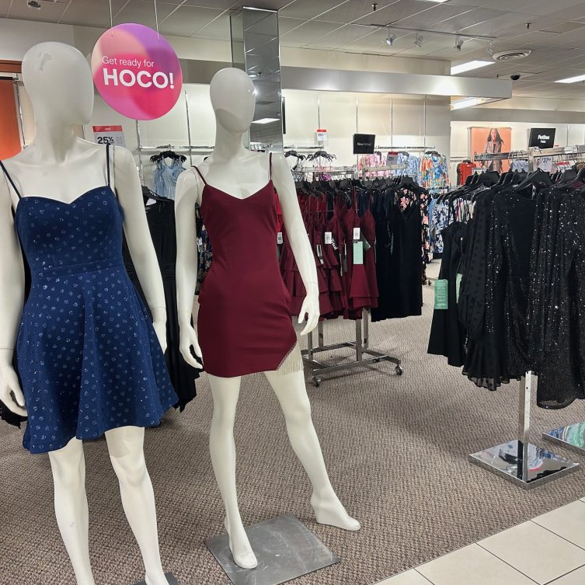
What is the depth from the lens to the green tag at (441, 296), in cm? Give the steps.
Edge pixels: (441, 279), (441, 309)
Actual size across the view ≈ 15.3 cm
Size in the image = 309 - 279 = 30 px
Focal length ≈ 560 px
Distance from the camera = focal length * actual size / size in the image = 560 * 15.3 / 30 = 285.6 cm
